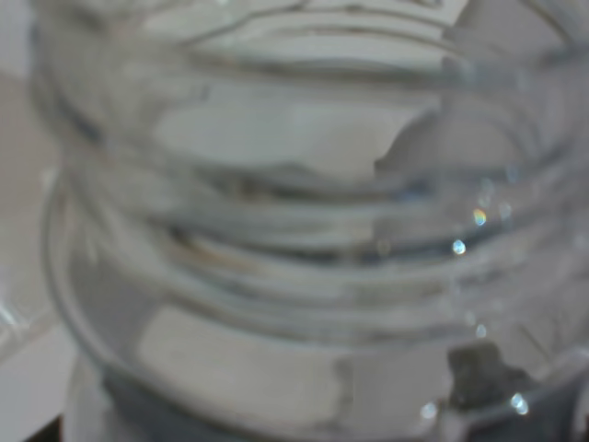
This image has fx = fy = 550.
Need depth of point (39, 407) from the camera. ~0.225 m.
